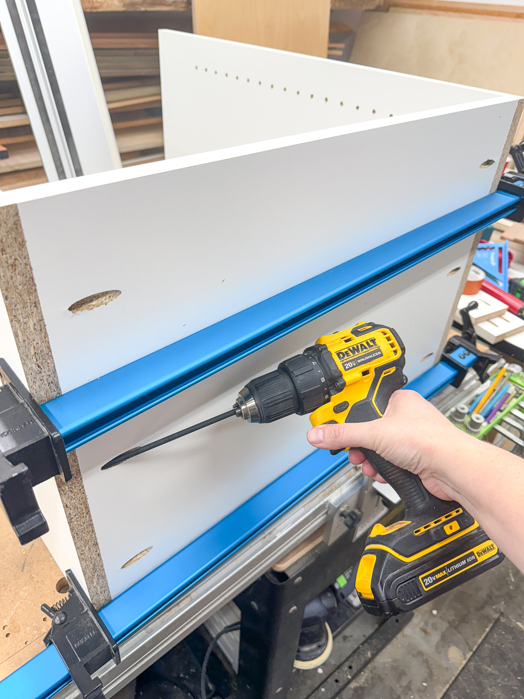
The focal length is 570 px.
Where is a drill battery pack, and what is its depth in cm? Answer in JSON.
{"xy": [421, 561], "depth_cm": 41.7}
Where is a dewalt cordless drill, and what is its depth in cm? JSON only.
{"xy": [365, 398], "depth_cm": 41.2}
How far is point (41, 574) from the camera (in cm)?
42.4
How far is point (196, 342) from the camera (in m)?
0.34
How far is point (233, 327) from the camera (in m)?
0.36
